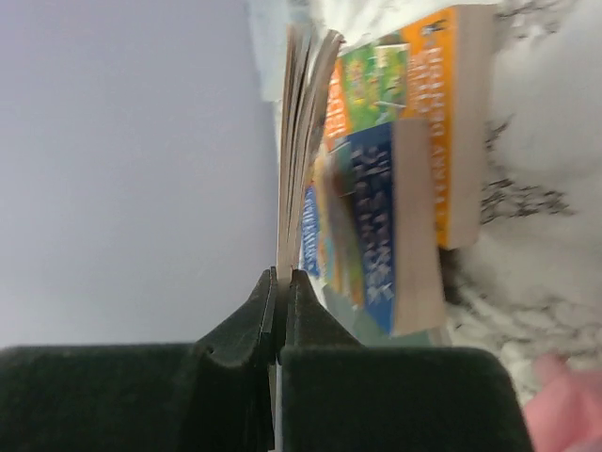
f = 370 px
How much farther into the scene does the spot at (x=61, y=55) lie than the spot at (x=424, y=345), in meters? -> 0.330
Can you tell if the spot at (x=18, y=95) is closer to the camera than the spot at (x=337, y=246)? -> Nope
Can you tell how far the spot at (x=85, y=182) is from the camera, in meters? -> 0.629
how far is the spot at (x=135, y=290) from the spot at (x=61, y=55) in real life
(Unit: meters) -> 0.415
